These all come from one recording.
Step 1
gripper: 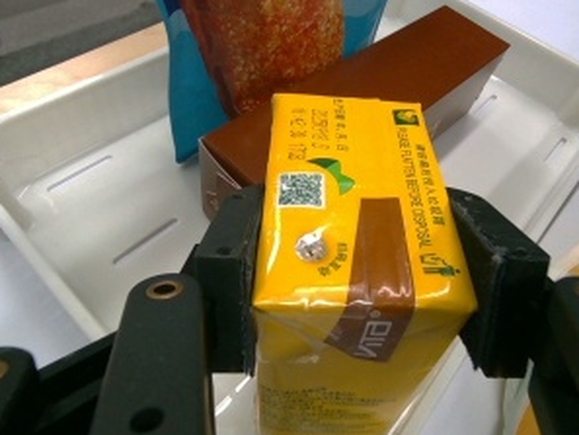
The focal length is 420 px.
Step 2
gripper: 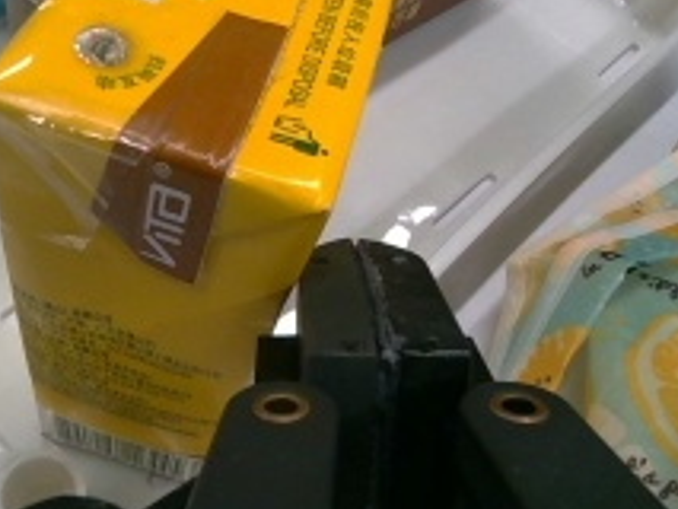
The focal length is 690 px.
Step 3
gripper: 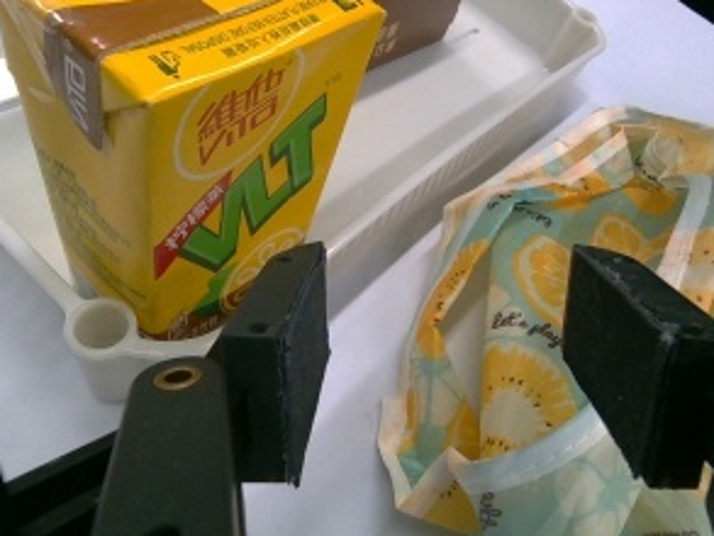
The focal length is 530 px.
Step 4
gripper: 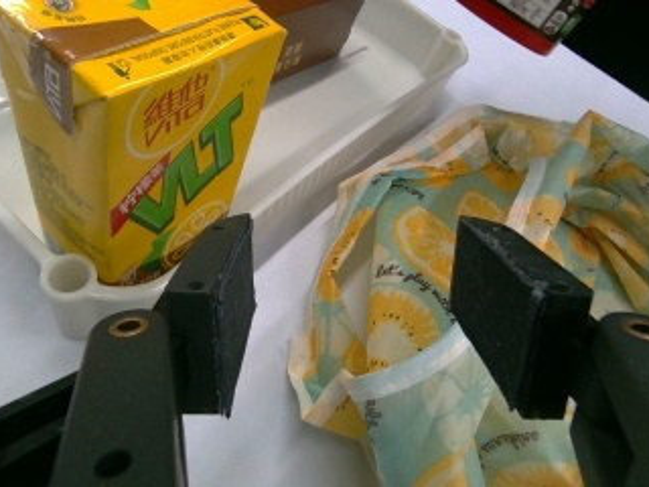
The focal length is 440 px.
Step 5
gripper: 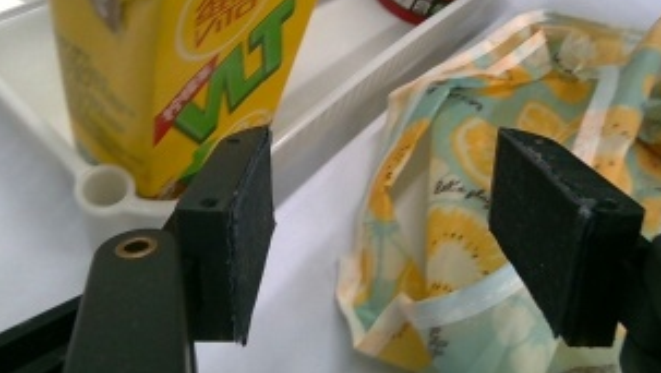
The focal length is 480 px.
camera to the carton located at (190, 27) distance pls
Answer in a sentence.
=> From the viewpoint of this photo, the carton located at (190, 27) is 10.8 cm away.
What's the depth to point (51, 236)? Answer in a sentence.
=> Point (51, 236) has a depth from the camera of 16.8 cm.
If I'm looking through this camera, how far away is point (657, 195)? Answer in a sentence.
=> Point (657, 195) sits 27.1 cm from the camera.
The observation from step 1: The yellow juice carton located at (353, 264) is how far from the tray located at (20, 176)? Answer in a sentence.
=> A string stretched from the tray located at (20, 176) to the yellow juice carton located at (353, 264) would measure 19.2 cm.
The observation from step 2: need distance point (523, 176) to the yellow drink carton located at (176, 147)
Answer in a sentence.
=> Going straight from point (523, 176) to the yellow drink carton located at (176, 147) covers 12.3 cm.
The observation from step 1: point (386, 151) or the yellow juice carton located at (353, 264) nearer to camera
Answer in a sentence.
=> Of point (386, 151) and the yellow juice carton located at (353, 264), the one in front from the camera's view is the yellow juice carton located at (353, 264).
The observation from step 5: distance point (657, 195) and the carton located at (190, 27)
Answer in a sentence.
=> The 3D distance between point (657, 195) and the carton located at (190, 27) comes to 27.9 cm.
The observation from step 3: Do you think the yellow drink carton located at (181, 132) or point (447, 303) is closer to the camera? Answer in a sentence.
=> Looking at the yellow drink carton located at (181, 132) and point (447, 303), what sits nearer the lens is the yellow drink carton located at (181, 132).
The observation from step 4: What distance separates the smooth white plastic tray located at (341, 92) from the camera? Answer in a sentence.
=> The depth of the smooth white plastic tray located at (341, 92) is 30.8 cm.
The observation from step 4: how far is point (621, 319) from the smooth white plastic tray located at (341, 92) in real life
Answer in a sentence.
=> The distance from the smooth white plastic tray located at (341, 92) to point (621, 319) is 26.7 cm.
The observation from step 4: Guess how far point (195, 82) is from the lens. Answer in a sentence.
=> The camera is separated from point (195, 82) by 11.4 cm.
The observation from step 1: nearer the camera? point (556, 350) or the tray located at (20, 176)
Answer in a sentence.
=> Between point (556, 350) and the tray located at (20, 176), the one closer to the camera is point (556, 350).
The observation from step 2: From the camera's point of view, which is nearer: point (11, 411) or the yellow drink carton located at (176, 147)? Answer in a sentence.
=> Between point (11, 411) and the yellow drink carton located at (176, 147), the one more in the foreground is the yellow drink carton located at (176, 147).
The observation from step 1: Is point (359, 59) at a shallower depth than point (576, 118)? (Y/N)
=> Y
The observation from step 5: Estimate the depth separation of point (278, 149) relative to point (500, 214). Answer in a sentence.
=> Measured from the camera, point (278, 149) sits behind point (500, 214) by 7.5 cm.
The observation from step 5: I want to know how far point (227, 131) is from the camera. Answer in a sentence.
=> Along the camera's viewing axis, point (227, 131) is 16.8 cm out.
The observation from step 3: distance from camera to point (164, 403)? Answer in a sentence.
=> The distance between the lens and point (164, 403) is 6.7 cm.
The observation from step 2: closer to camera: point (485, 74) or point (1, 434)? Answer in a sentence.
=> Point (485, 74) and point (1, 434) differ in depth, and the closer of them is point (1, 434).
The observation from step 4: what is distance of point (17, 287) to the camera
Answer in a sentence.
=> Looking through the camera, point (17, 287) is about 16.9 cm away.
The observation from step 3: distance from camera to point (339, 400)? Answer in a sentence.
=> Relative to the camera, point (339, 400) sits at a depth of 18.4 cm.
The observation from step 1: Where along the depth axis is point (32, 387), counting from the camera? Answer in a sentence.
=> Along the camera's viewing axis, point (32, 387) is 6.0 cm out.
